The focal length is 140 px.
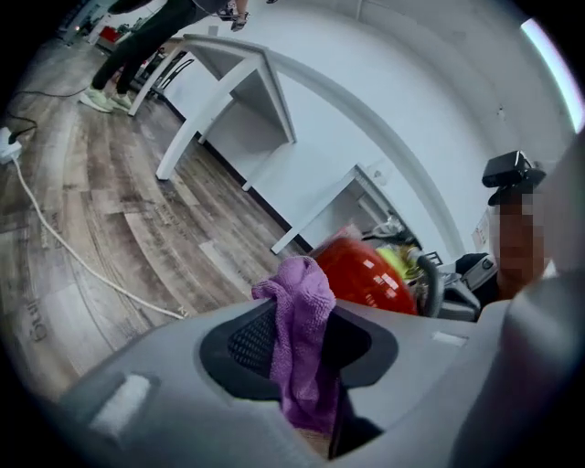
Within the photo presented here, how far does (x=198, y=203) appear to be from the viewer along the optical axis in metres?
0.61

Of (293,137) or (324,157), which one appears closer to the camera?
(293,137)

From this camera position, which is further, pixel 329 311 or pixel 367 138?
pixel 367 138

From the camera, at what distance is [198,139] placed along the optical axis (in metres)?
1.30

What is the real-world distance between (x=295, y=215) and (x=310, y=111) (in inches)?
42.54

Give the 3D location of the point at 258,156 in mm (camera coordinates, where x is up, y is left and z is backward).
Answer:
(756, 368, -1273)

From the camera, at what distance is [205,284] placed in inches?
14.27

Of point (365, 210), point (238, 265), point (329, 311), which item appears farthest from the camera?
point (365, 210)

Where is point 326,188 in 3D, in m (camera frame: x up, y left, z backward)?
(0.400, -0.300, -1.243)

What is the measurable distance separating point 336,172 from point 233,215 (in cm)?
97.8

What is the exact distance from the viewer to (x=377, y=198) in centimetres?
68.7

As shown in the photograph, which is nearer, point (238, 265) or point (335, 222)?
point (238, 265)

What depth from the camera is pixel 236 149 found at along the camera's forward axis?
128.6 cm

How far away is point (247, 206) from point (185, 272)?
87.0 cm

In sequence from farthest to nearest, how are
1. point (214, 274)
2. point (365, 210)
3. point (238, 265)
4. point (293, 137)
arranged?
1. point (293, 137)
2. point (365, 210)
3. point (238, 265)
4. point (214, 274)

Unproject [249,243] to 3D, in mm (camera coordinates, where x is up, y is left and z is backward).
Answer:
(-69, 251, -754)

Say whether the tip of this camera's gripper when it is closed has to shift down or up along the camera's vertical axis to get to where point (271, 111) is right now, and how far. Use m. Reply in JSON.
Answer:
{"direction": "up", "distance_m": 0.908}

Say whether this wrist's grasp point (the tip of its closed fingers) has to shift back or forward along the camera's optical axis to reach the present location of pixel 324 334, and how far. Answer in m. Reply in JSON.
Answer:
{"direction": "back", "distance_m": 0.034}

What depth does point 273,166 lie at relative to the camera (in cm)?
127.2

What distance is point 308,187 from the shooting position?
1.26 m

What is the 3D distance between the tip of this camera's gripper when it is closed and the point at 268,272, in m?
0.62

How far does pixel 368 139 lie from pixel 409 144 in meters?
0.41

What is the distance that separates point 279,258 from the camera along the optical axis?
36.07 inches

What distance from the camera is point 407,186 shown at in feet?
3.68

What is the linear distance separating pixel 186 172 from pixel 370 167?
1485mm

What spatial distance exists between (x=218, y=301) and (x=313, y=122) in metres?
1.57

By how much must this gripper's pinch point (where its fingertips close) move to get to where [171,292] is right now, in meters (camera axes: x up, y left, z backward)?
(-0.099, 0.316, -0.151)
